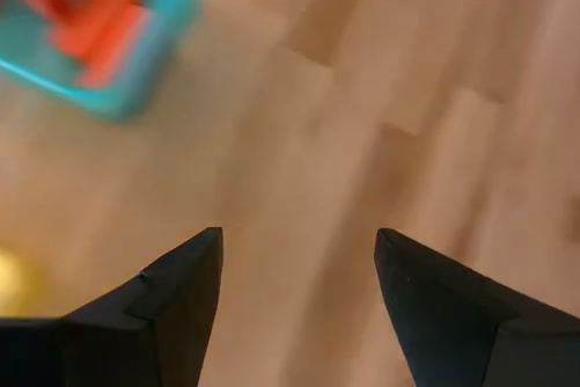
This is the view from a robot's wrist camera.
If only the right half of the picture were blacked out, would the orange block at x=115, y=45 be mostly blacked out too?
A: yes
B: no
B
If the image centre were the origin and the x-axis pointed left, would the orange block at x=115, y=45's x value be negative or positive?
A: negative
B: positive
B
